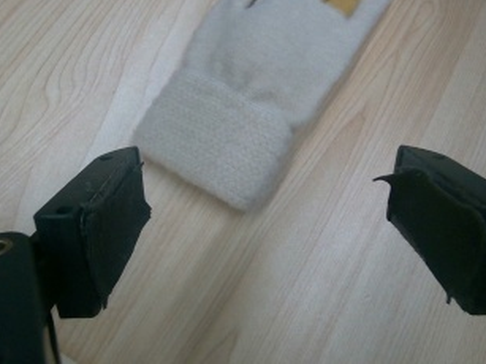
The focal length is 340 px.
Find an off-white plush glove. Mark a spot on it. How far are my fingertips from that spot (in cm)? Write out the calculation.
Where the fingertips would meet: pixel (259, 159), depth ≈ 10.8 cm
Off-white plush glove: pixel (274, 43), depth ≈ 19.1 cm
Forward = object depth - fingertip depth = 19.1 - 10.8 = 8.3 cm
Right of the fingertips ≈ 1.2 cm
Down from the fingertips ≈ -6.8 cm
Straight-line distance = √(forward² + right² + down²) = √(8.3² + 1.2² + (-6.8)²) = 10.8 cm
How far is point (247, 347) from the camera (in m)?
0.17
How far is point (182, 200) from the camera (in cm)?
18.3
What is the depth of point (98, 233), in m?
0.07
